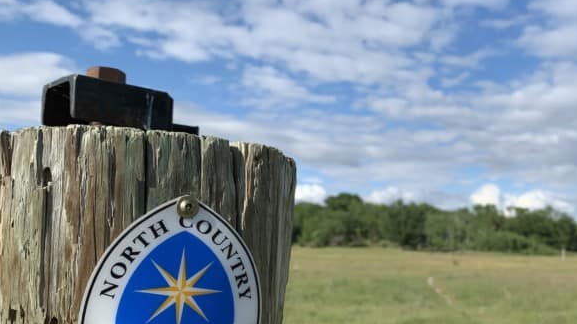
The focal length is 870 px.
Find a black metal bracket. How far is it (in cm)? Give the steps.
Location: (107, 104)
Edge pixels: (41, 96), (197, 128)
Size in the image = √((197 - 41)² + (128 - 96)²) = 159 px
Real size ≈ 8.4 cm
Distance = focal length × real size / size in the image = 870 × 8.4 / 159 = 46.0 cm
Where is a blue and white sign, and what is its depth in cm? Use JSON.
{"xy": [173, 293], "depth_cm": 43.1}
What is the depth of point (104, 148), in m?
0.424
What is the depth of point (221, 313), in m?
0.446
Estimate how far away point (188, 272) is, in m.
0.434
